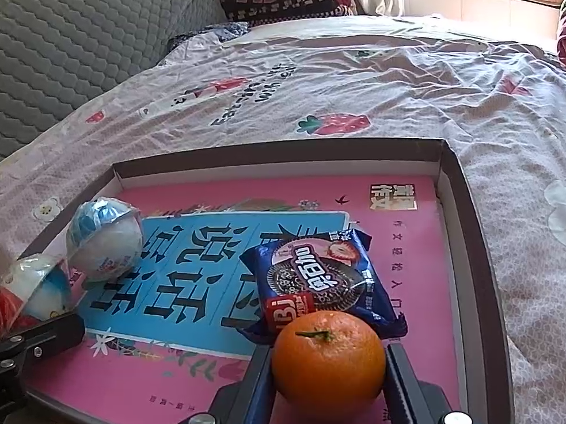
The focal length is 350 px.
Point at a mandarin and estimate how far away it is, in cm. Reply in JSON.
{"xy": [329, 365], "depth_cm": 9.8}
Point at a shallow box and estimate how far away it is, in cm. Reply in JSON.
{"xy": [485, 299], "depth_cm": 13.5}
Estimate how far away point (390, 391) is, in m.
0.098
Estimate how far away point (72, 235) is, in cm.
16.2
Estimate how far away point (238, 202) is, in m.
0.251
